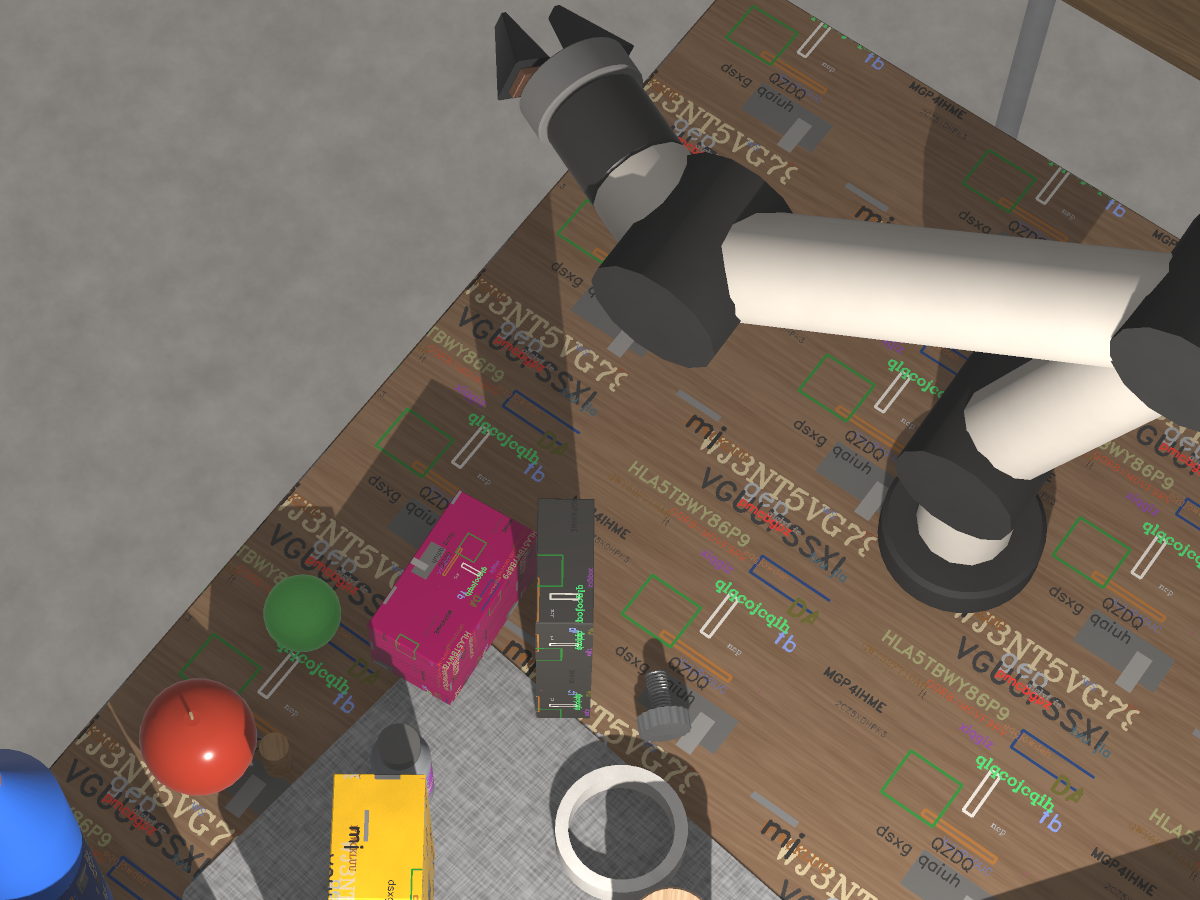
viewer distance to the cylinder at column 276, row 755 (m): 2.00
the cylinder at column 276, row 755 to the ball at column 302, row 613 straight line (m): 0.11
camera-to-surface at column 459, row 237 distance (m): 3.30
the ball at column 302, row 613 z-depth (m): 2.03
the box at column 453, row 597 observed depth (m): 2.02
the surface at column 507, row 338 range from camera (m): 2.20
estimated 3D distance, the surface at column 922, row 706 to the box at column 453, row 597 (m): 0.36
the surface at column 650, row 788 depth from viewpoint (m): 2.02
